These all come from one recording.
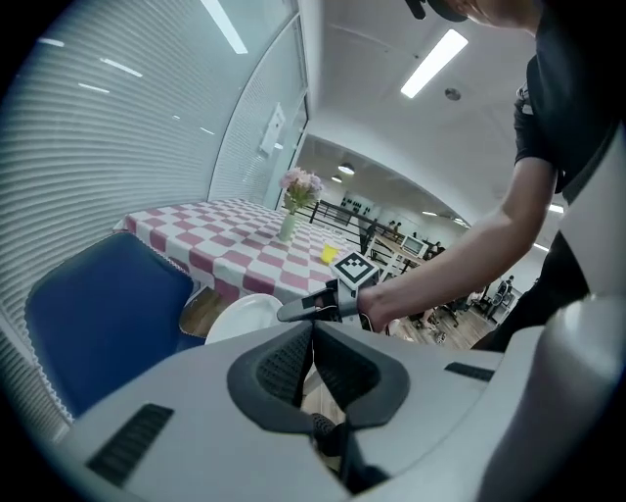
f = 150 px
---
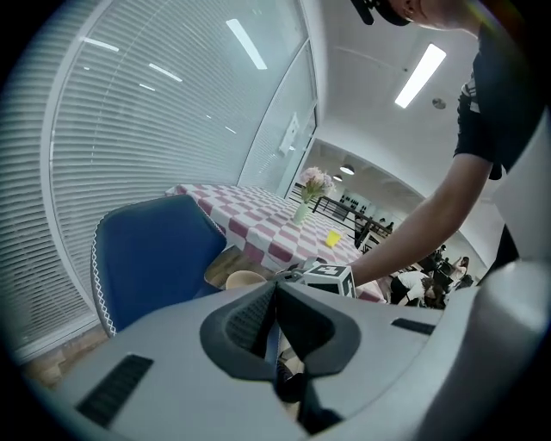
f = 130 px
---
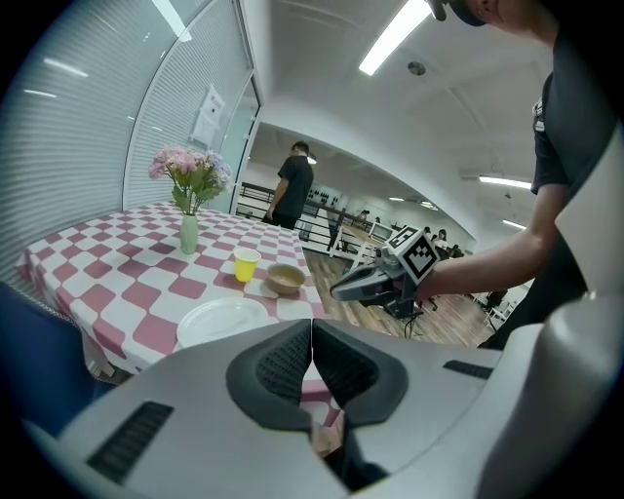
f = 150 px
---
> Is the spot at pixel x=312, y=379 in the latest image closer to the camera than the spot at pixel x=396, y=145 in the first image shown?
Yes
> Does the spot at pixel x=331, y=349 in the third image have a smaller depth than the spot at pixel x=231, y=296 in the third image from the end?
Yes
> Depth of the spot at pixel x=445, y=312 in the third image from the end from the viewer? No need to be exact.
8 feet
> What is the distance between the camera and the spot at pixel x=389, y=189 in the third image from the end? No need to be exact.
13 feet
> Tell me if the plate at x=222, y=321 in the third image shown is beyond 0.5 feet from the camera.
Yes
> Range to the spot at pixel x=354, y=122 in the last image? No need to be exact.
8 feet
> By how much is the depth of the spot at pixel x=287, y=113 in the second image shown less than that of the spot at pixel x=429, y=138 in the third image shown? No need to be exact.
5 feet
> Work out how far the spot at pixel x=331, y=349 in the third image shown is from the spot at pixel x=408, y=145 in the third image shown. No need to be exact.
14 feet
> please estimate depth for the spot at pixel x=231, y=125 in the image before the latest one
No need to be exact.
2 feet
